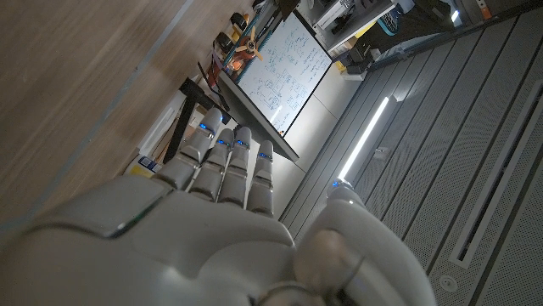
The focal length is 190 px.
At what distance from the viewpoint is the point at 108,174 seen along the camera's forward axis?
432mm

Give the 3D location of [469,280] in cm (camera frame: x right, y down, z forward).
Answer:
(106.2, 59.5, 99.1)

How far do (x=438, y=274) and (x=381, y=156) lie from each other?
102.6cm

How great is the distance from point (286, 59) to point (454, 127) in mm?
1734

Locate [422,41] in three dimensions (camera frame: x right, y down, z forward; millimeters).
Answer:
(1856, -1291, 2263)

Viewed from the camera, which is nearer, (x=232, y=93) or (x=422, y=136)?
(x=232, y=93)

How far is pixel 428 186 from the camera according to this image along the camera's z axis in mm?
1399

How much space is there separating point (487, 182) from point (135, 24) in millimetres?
1792

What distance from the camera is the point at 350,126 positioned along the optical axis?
8.470 feet

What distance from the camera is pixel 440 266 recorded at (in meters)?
1.101

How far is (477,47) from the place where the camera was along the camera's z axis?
1752 millimetres

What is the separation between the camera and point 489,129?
130.9cm

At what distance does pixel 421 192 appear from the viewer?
4.633 ft

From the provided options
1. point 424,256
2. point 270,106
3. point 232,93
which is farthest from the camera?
point 270,106

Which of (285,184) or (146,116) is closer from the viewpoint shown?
(146,116)

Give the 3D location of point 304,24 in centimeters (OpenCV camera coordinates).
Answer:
(45.0, -152.4, 233.0)

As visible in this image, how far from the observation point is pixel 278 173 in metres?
2.584

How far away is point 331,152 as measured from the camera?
8.400ft

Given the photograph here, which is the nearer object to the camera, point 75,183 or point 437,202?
point 75,183

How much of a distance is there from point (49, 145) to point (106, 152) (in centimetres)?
15.9

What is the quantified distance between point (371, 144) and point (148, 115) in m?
2.129

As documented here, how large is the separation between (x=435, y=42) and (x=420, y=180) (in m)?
1.698

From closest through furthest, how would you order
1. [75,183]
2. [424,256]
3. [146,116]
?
[75,183] < [146,116] < [424,256]
